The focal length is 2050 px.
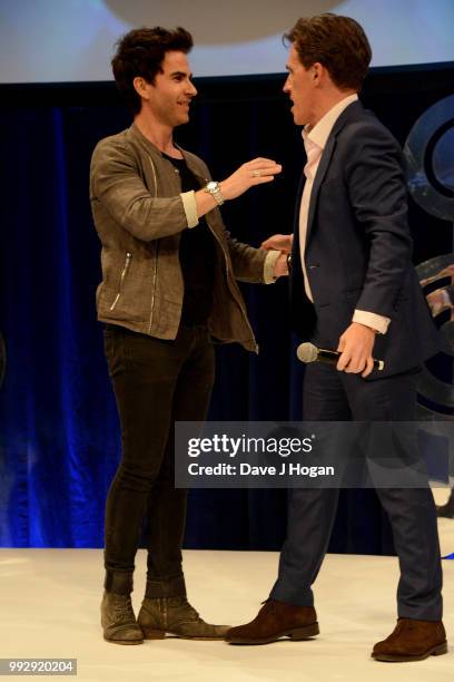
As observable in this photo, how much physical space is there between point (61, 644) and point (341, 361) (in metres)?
1.01

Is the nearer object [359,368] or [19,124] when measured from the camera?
[359,368]

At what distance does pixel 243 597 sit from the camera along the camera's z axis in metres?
5.74

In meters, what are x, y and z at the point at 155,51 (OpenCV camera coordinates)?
(-0.17, -0.67, 4.73)

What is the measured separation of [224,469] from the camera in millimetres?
8555

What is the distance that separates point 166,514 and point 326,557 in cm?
205

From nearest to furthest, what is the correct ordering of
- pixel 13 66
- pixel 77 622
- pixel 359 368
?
pixel 359 368 → pixel 77 622 → pixel 13 66

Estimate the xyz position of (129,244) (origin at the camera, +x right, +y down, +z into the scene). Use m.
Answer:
(-0.22, -0.22, 4.65)

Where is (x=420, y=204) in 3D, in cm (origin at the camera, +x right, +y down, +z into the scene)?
(72, -51, 760)

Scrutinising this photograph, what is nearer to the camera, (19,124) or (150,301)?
(150,301)

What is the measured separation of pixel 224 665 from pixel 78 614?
1.04 m

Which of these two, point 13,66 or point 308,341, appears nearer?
point 308,341

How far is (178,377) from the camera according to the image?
4.84m

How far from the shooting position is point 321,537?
15.1 feet

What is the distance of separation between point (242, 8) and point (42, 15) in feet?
2.58

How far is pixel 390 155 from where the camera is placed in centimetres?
430

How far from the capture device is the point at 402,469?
4.37 metres

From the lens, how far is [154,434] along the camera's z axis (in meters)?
4.62

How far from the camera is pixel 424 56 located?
734 cm

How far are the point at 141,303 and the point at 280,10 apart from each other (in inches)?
126

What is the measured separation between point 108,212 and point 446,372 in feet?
10.4

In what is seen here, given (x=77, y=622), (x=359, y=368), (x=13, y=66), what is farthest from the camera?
(x=13, y=66)

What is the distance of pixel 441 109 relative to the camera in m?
7.58
